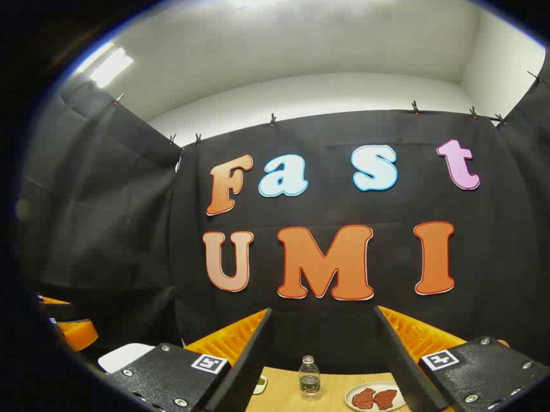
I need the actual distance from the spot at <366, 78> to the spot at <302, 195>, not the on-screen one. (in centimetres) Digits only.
177.1
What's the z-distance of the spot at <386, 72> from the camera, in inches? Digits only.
61.8
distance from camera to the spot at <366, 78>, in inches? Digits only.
62.2
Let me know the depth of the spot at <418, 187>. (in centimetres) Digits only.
67.8
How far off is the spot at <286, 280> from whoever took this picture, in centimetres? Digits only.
76.5
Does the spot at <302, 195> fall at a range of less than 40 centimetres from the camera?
No.
